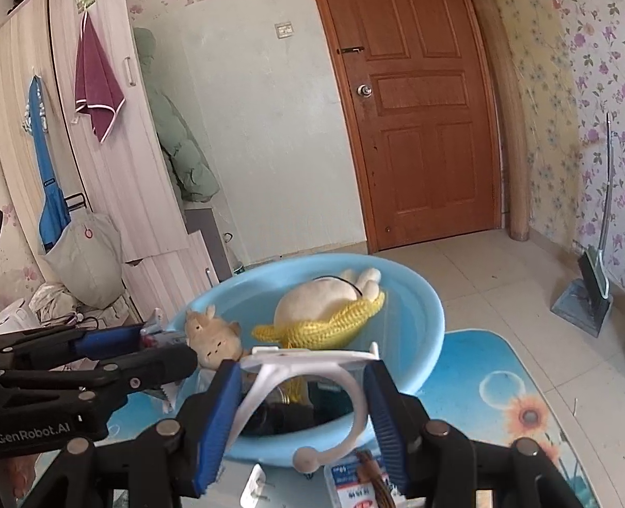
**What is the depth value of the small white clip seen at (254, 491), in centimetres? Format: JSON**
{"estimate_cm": 18.9}

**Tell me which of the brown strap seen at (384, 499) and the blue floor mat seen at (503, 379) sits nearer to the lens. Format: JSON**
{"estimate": "brown strap"}

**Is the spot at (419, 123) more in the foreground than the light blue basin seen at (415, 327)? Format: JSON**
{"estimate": false}

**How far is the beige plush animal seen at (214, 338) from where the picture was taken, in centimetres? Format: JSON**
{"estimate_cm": 26.4}

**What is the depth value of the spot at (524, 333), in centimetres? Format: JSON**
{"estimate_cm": 95.4}

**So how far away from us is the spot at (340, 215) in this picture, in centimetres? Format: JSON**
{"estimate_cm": 169.5}

